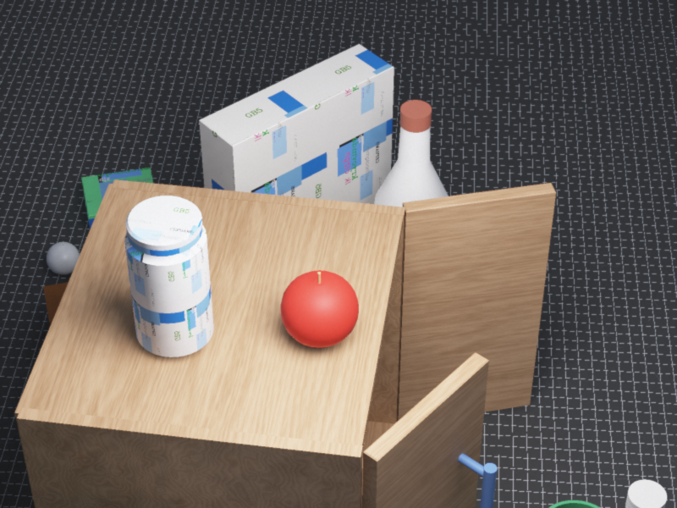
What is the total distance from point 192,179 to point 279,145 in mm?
386

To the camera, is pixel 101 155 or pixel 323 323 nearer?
pixel 323 323

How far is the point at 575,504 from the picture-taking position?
4.420 feet

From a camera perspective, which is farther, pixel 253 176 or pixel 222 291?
pixel 253 176

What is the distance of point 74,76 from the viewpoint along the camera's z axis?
2008 millimetres

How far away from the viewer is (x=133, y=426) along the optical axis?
3.819 feet

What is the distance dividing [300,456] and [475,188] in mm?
748

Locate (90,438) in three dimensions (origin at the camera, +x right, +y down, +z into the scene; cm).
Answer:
(-19.2, 14.4, 117.4)

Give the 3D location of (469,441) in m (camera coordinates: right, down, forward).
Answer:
(0.109, 0.157, 1.263)

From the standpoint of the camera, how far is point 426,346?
1477 millimetres

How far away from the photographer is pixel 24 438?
3.890 ft

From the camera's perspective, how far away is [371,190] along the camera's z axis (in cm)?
161.9

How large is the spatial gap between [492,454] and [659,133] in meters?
0.587

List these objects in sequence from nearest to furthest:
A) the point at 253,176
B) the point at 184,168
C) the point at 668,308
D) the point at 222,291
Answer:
1. the point at 222,291
2. the point at 253,176
3. the point at 668,308
4. the point at 184,168

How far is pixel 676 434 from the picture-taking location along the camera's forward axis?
5.052ft

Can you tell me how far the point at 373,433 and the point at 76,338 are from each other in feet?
1.311

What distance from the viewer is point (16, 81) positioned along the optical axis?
6.561ft
